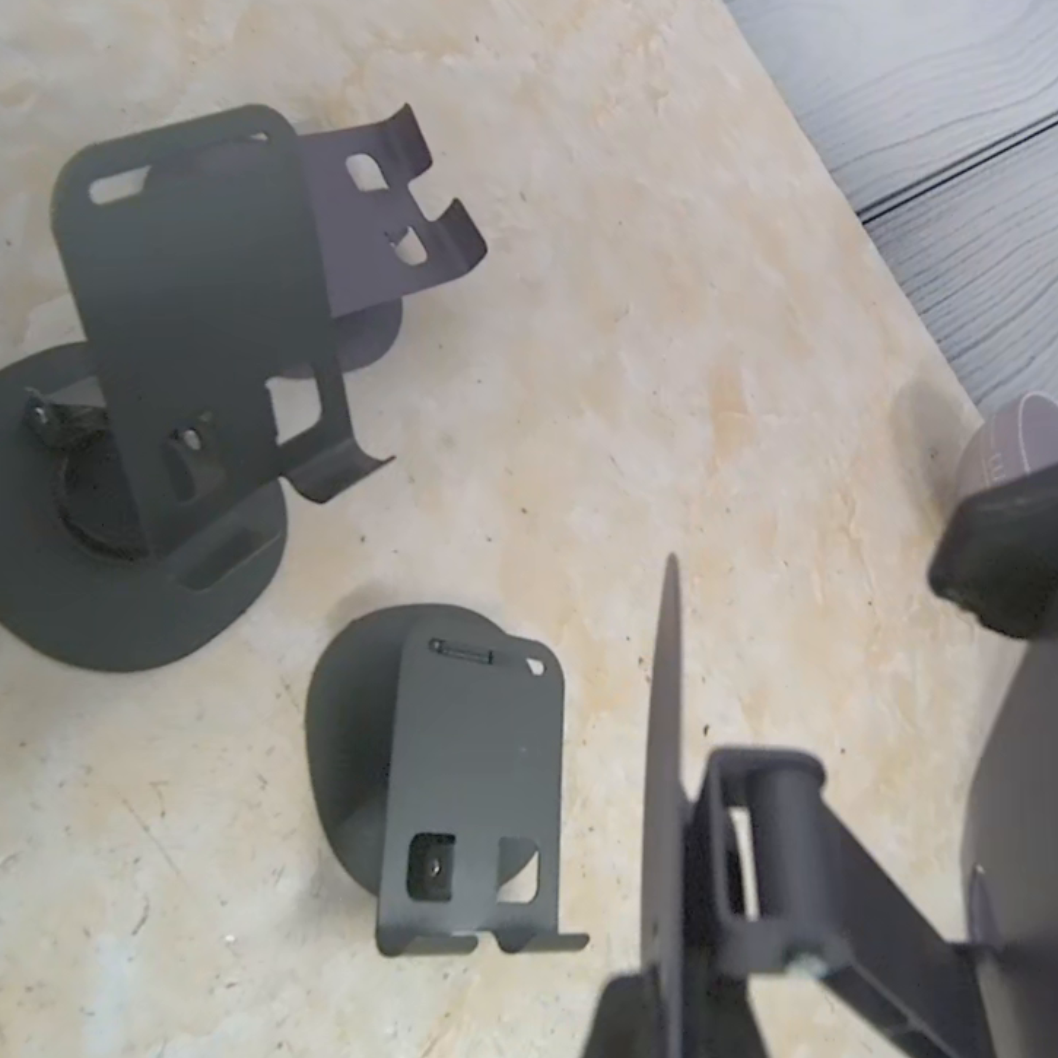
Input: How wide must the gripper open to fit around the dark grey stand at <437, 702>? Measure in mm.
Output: 68 millimetres
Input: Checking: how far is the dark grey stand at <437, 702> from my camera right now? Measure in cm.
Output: 26.8 centimetres
